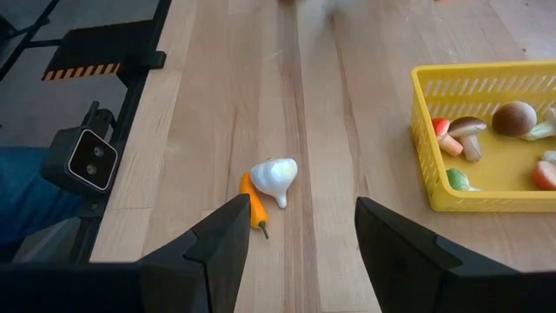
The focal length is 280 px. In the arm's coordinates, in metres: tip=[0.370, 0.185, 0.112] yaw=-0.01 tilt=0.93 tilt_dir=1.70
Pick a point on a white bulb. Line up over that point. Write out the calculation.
White bulb: at (275, 176)
Spot straight below the gripper: (322, 268)
Gap right in the image: about -0.030 m
Gap up in the image: about 0.061 m
Image right, in the arm's axes = (cos(yaw), sin(yaw)) = (cos(-0.01), sin(-0.01)) = (1.000, -0.010)
Image up, in the arm's axes = (-sin(yaw), cos(yaw)) = (0.010, 1.000)
Move = gap right * image right + gap up * image up = -0.030 * (1.000, -0.010) + 0.061 * (0.010, 1.000) = (-0.029, 0.061) m
New position = tip + move = (0.370, 0.185) + (-0.029, 0.061) = (0.341, 0.246) m
Length of the move = sqrt((-0.029)^2 + 0.061^2) = 0.068 m
Lined up already (within 0.02 m)? 0.068 >= 0.02, so no
